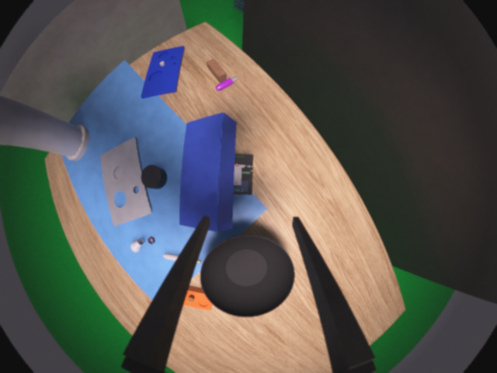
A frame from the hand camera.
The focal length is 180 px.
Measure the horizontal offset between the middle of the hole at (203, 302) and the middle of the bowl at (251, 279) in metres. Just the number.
0.104
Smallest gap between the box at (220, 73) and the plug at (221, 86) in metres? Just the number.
0.006
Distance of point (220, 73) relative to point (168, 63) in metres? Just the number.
0.141
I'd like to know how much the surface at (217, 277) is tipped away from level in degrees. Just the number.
43
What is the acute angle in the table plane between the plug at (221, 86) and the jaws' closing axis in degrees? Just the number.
37
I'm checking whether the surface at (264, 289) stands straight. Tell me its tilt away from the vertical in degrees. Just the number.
49
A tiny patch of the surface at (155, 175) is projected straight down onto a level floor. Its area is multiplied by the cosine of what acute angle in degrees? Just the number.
0
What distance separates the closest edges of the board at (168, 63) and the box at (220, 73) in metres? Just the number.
0.063
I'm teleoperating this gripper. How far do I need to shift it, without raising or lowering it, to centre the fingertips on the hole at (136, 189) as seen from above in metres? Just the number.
0.208
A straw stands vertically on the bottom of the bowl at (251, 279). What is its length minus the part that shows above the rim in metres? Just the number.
0.050
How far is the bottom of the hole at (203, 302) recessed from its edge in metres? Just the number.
0.003
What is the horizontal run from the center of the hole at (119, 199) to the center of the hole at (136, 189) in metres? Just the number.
0.045
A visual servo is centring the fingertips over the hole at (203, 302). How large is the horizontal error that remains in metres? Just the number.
0.189
